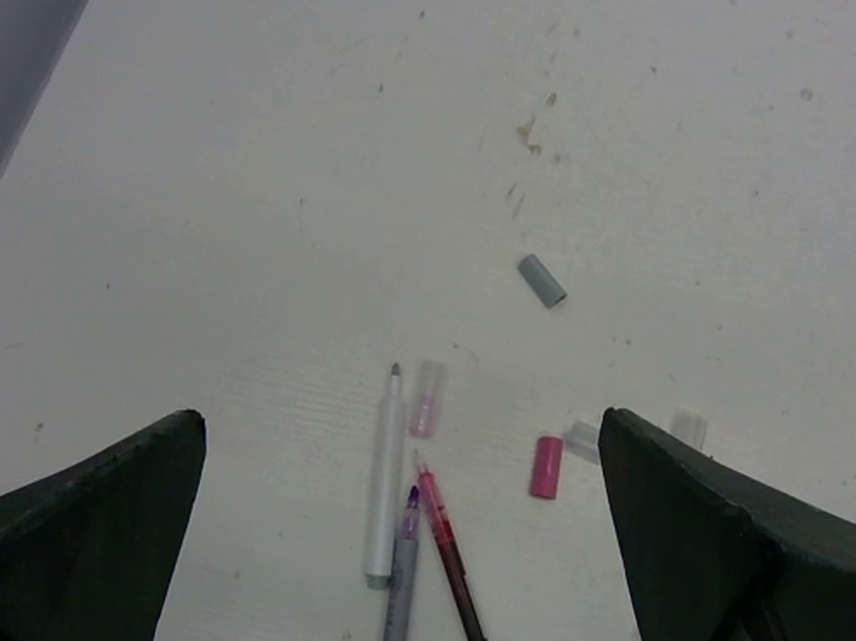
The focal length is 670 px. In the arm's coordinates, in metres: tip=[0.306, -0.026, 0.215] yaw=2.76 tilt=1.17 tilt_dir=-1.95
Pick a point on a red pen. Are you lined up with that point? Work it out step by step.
Red pen: pixel (431, 497)
Going straight down, the gripper lands at: (428, 489)
Error right in the picture ~ 0.001 m
Error up in the picture ~ -0.004 m
Picture right, in the arm's axes = (cos(yaw), sin(yaw)) = (cos(2.76), sin(2.76)) = (-0.928, 0.372)
Picture up, in the arm's axes = (-sin(yaw), cos(yaw)) = (-0.372, -0.928)
Move = error right * picture right + error up * picture up = 0.001 * (-0.928, 0.372) + (-0.004) * (-0.372, -0.928) = (0.001, 0.004) m
Goal = tip + move = (0.306, -0.026) + (0.001, 0.004) = (0.307, -0.022) m
Length of the move = sqrt(0.001**2 + 0.004**2) = 0.004 m
Lined up (within 0.02 m)? 0.004 < 0.02, so yes
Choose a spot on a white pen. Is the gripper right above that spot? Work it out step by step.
White pen: pixel (390, 435)
Going straight down, the gripper lands at: (428, 489)
Error right in the picture ~ -0.020 m
Error up in the picture ~ 0.026 m
Picture right, in the arm's axes = (cos(yaw), sin(yaw)) = (cos(2.76), sin(2.76)) = (-0.928, 0.372)
Picture up, in the arm's axes = (-sin(yaw), cos(yaw)) = (-0.372, -0.928)
Move = error right * picture right + error up * picture up = -0.020 * (-0.928, 0.372) + 0.026 * (-0.372, -0.928) = (0.009, -0.032) m
Goal = tip + move = (0.306, -0.026) + (0.009, -0.032) = (0.315, -0.058) m
Length of the move = sqrt(0.009**2 + (-0.032)**2) = 0.033 m
Lined up (within 0.02 m)? 0.033 >= 0.02, so no
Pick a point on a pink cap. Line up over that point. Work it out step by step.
Pink cap: pixel (550, 445)
Going straight down, the gripper lands at: (428, 489)
Error right in the picture ~ 0.061 m
Error up in the picture ~ 0.021 m
Picture right, in the arm's axes = (cos(yaw), sin(yaw)) = (cos(2.76), sin(2.76)) = (-0.928, 0.372)
Picture up, in the arm's axes = (-sin(yaw), cos(yaw)) = (-0.372, -0.928)
Move = error right * picture right + error up * picture up = 0.061 * (-0.928, 0.372) + 0.021 * (-0.372, -0.928) = (-0.064, 0.003) m
Goal = tip + move = (0.306, -0.026) + (-0.064, 0.003) = (0.242, -0.023) m
Length of the move = sqrt((-0.064)**2 + 0.003**2) = 0.064 m
Lined up before moving (within 0.02 m)? 0.064 >= 0.02, so no
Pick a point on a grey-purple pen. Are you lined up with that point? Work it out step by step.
Grey-purple pen: pixel (400, 591)
Going straight down, the gripper lands at: (428, 489)
Error right in the picture ~ -0.013 m
Error up in the picture ~ -0.047 m
Picture right, in the arm's axes = (cos(yaw), sin(yaw)) = (cos(2.76), sin(2.76)) = (-0.928, 0.372)
Picture up, in the arm's axes = (-sin(yaw), cos(yaw)) = (-0.372, -0.928)
Move = error right * picture right + error up * picture up = -0.013 * (-0.928, 0.372) + (-0.047) * (-0.372, -0.928) = (0.030, 0.039) m
Goal = tip + move = (0.306, -0.026) + (0.030, 0.039) = (0.336, 0.013) m
Length of the move = sqrt(0.030**2 + 0.039**2) = 0.049 m
Lined up (within 0.02 m)? 0.049 >= 0.02, so no
